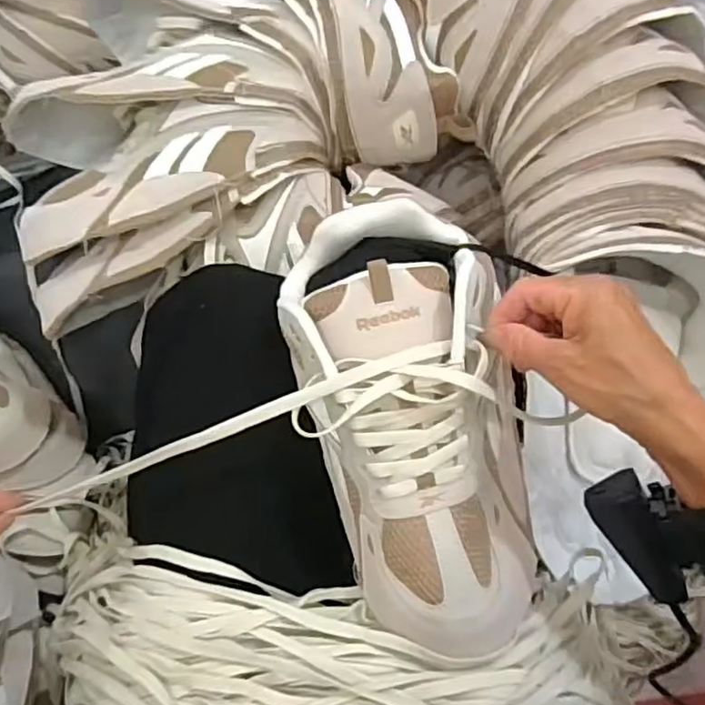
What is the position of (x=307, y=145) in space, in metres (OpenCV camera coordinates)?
(-0.034, -0.156, 0.504)

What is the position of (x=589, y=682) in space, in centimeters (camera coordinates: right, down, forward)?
(13.4, 18.7, 36.3)

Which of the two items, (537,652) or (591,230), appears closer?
(537,652)

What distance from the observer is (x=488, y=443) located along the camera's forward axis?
0.403 metres

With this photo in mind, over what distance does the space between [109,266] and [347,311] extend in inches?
8.23

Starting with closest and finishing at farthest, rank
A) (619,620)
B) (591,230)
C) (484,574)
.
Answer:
(484,574)
(591,230)
(619,620)

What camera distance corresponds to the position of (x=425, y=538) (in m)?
0.361

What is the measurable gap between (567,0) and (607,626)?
55.5 cm

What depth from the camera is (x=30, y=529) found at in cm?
57.8

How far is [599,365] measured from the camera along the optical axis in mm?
320

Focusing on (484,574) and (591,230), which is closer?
(484,574)

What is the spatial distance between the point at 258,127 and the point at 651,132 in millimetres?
281

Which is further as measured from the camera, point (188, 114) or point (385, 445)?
point (188, 114)

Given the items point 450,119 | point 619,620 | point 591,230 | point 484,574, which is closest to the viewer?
point 484,574

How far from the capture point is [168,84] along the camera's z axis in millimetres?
478

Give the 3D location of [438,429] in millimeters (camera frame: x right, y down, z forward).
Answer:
(50, 45, 376)

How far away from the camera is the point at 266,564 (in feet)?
1.565

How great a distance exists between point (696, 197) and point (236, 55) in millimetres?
353

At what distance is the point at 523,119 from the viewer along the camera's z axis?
50.7 cm

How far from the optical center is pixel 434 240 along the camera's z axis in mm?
421

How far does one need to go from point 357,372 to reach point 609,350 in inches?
5.22

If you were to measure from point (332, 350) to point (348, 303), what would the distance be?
0.029m

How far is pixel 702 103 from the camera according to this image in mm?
516
